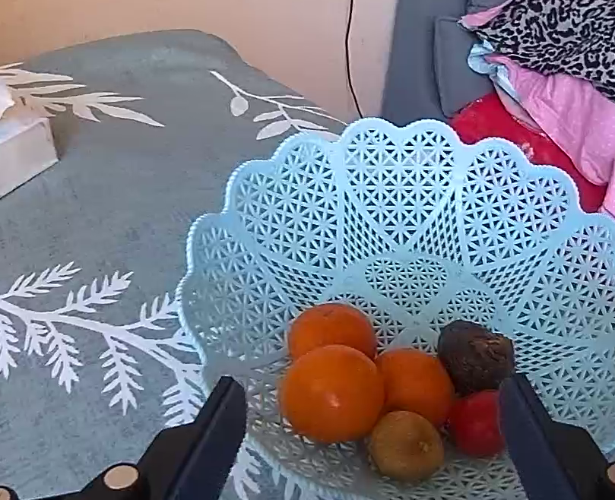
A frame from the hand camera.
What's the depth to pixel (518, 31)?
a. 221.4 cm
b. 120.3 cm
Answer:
b
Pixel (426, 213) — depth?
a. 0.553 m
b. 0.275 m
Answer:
b
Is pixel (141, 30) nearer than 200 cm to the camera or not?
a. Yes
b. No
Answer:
a
